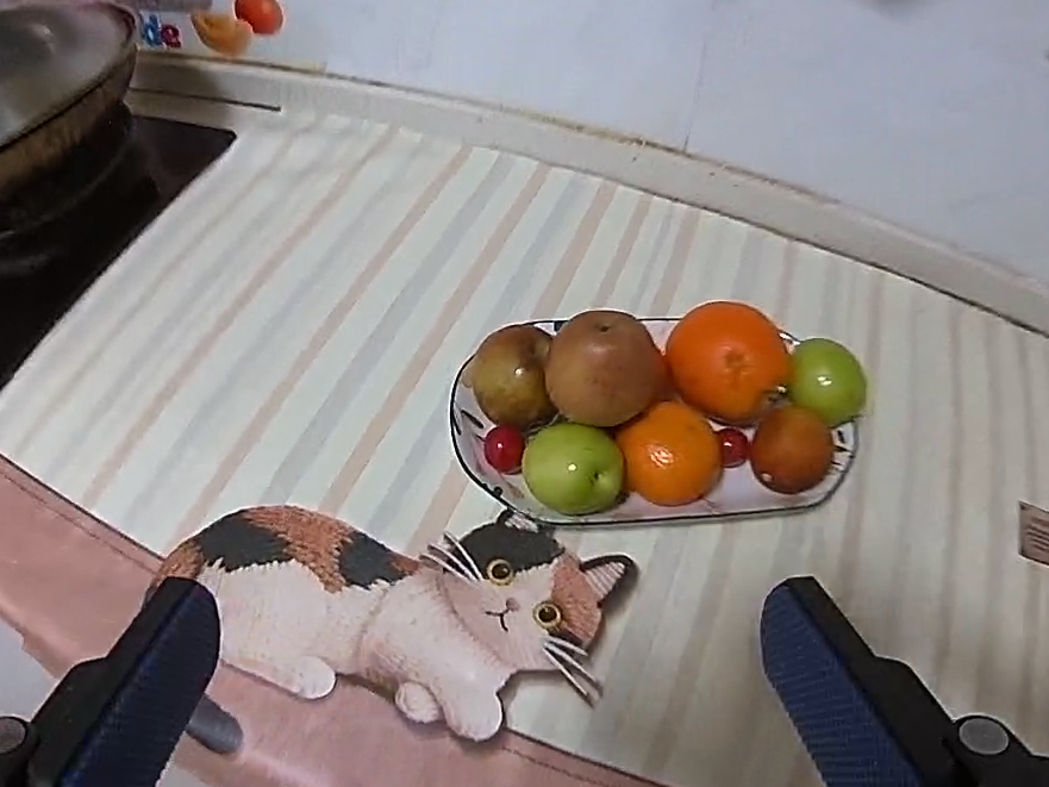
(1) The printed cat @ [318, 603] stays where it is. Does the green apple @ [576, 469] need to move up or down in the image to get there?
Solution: down
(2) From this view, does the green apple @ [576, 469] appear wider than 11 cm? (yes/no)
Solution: no
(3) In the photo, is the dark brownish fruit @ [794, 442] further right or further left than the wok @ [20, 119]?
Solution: right
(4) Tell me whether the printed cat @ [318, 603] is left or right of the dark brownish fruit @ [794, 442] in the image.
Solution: left
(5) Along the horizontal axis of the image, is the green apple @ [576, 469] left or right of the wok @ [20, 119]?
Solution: right
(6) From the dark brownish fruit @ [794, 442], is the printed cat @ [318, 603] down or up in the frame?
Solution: down
